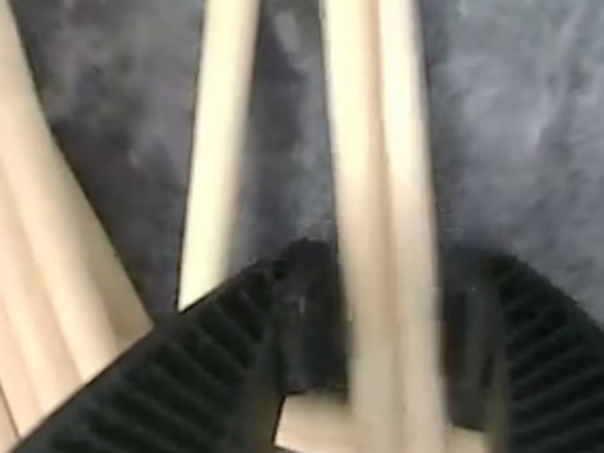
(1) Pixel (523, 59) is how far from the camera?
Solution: 4.4 in
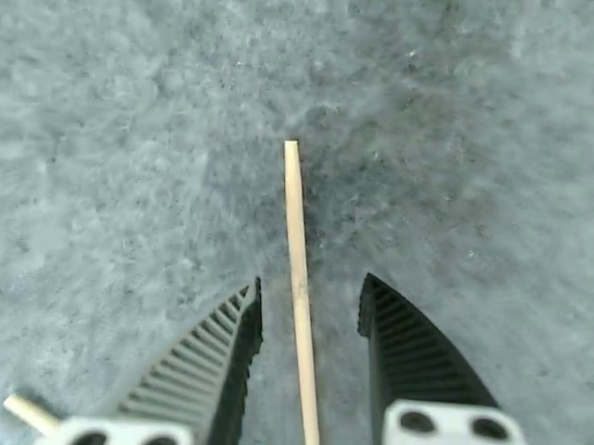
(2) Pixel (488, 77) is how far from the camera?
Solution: 5.5 in
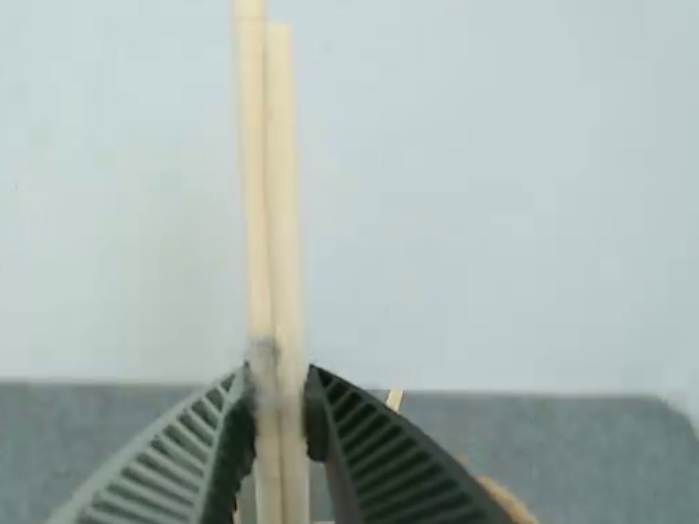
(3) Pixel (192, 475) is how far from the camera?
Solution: 3.6 in
